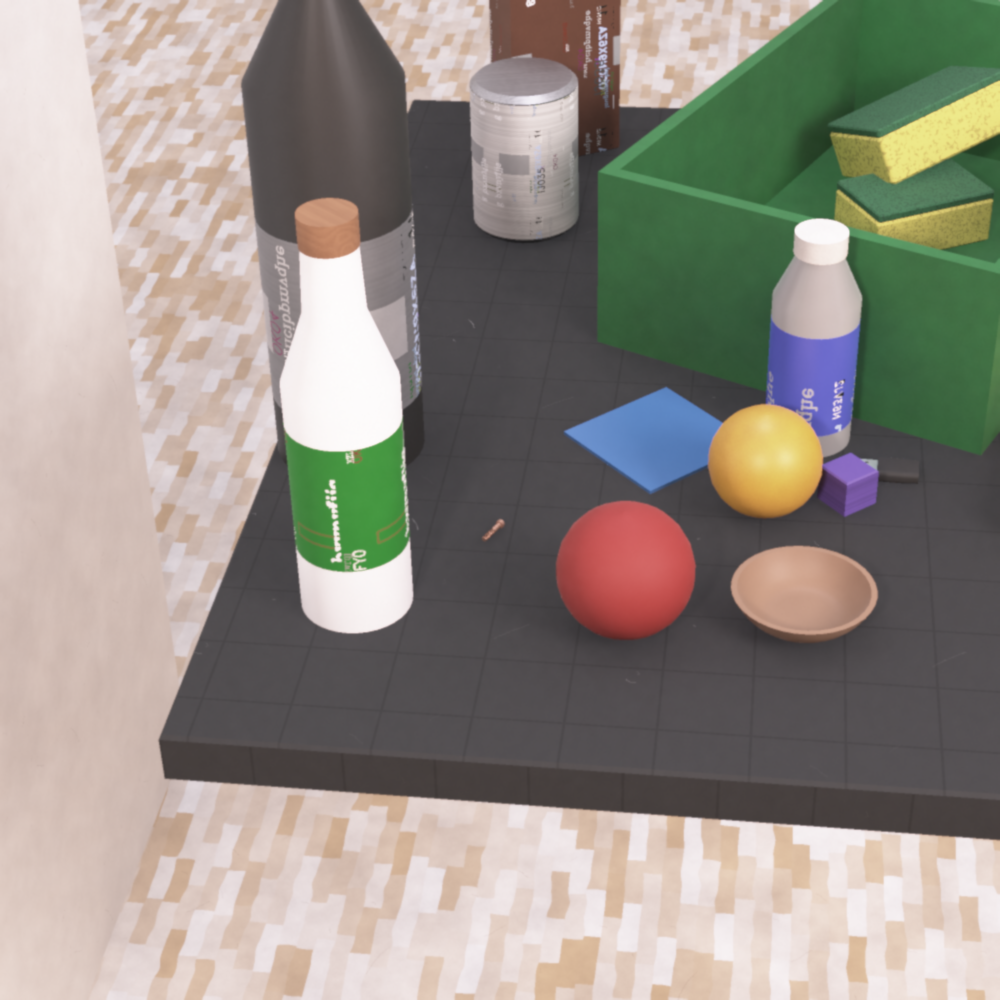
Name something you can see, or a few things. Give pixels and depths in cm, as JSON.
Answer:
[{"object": "tile", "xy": [651, 439], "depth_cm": 122.2}, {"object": "sponge", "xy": [919, 124], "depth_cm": 139.7}]

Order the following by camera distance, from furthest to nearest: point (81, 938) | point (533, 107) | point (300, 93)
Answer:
point (81, 938) > point (533, 107) > point (300, 93)

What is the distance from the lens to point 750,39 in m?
3.534

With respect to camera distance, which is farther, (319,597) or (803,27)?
(803,27)

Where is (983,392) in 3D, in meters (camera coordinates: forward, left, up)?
(1.182, -0.278, 0.062)

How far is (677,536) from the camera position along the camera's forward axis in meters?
1.043

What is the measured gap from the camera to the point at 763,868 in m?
1.918

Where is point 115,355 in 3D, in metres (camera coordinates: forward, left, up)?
(1.786, 0.334, 0.126)

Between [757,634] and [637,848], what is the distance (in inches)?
35.75

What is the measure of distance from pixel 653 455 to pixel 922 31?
0.480 metres

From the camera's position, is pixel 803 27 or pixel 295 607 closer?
pixel 295 607

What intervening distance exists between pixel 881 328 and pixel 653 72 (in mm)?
2314

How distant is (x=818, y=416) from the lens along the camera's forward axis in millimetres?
1189

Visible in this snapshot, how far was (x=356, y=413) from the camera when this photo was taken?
3.298ft

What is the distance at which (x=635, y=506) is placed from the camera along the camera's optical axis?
41.24 inches

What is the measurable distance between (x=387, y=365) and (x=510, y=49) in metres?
0.529

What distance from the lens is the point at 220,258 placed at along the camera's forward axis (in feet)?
9.606

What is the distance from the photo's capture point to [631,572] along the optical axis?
102.5cm
